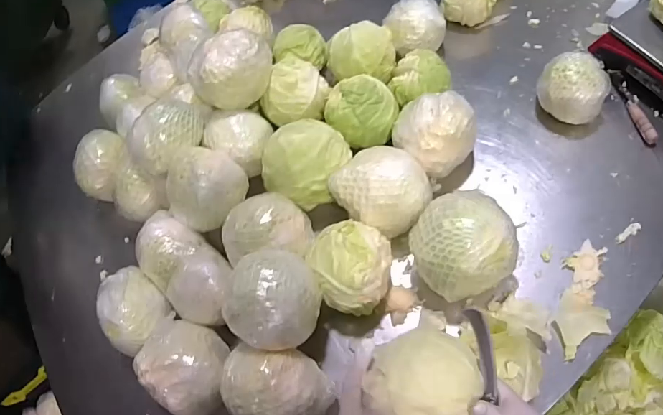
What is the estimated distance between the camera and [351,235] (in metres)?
0.560

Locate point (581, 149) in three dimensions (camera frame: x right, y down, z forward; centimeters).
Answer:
(42.8, -9.7, 66.9)

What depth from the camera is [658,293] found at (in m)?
0.738

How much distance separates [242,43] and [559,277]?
0.596 metres

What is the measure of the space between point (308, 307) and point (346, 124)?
30.0 cm

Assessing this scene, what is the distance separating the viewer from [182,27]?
79.8cm

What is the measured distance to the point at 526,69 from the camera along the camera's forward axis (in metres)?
0.760

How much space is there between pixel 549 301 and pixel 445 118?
30.4 centimetres

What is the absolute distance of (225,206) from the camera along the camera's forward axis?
63.2cm

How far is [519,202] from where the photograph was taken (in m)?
0.648

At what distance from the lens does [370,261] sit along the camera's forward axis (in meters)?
0.548

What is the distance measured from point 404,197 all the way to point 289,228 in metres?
0.162

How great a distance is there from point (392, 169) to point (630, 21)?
0.580 m

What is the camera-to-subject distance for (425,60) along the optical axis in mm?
687

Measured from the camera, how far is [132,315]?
0.587 metres

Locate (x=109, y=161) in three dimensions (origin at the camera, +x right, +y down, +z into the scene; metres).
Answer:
(-0.425, -0.078, 0.761)

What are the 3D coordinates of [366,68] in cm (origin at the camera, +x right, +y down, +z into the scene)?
(5.5, -23.1, 71.0)

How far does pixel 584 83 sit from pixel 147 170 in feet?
2.343
